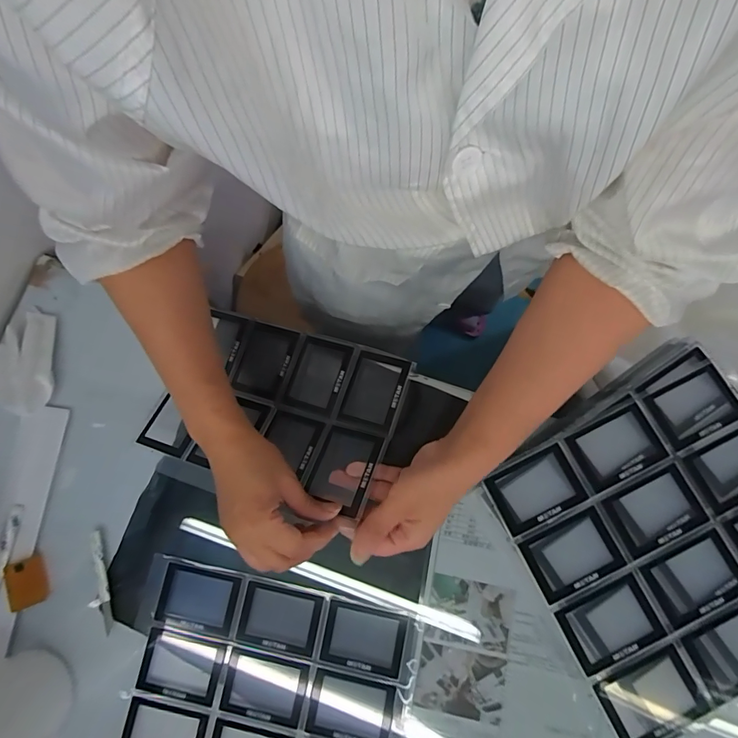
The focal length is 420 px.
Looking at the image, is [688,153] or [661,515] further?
[661,515]

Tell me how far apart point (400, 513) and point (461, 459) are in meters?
0.068

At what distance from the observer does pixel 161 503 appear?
491 millimetres

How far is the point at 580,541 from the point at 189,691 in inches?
17.25

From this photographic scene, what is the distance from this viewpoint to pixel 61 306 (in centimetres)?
53.9

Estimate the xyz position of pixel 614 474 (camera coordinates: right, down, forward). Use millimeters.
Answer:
(248, 106, 420)

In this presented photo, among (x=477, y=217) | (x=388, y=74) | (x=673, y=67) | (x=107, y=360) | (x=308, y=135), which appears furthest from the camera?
(x=107, y=360)

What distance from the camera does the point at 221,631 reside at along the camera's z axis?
1.486ft

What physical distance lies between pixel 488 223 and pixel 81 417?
1.712 ft

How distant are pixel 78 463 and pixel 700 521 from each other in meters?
0.692

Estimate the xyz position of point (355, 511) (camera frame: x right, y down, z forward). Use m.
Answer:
(-0.012, 0.133, 0.388)

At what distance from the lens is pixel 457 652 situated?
0.446 m

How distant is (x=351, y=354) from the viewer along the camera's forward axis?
47.5 centimetres

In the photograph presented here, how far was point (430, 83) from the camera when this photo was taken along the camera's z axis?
0.624 feet

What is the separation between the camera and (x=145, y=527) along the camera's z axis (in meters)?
0.483

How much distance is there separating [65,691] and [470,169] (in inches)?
25.48

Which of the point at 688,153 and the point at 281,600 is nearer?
the point at 688,153

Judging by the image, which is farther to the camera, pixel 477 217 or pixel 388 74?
pixel 477 217

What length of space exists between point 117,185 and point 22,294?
432mm

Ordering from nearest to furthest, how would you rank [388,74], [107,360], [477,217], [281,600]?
[388,74] < [477,217] < [281,600] < [107,360]

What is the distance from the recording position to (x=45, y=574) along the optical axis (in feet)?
1.567

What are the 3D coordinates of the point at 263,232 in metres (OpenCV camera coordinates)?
(-0.299, -0.386, 1.173)

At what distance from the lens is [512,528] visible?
0.413 metres
